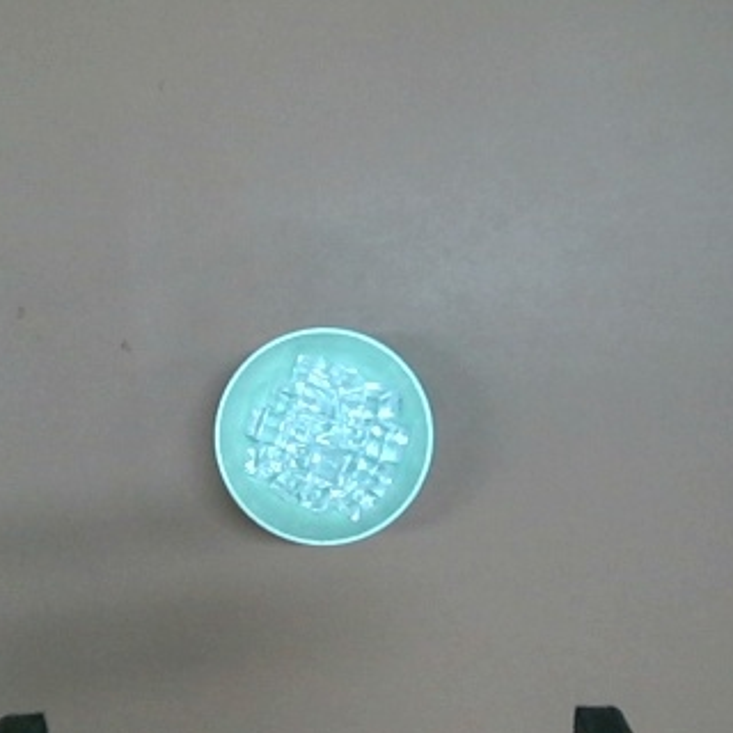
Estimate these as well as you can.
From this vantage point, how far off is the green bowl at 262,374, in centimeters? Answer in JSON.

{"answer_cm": 56.3}

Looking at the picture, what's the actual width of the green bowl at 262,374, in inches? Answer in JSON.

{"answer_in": 5.3}

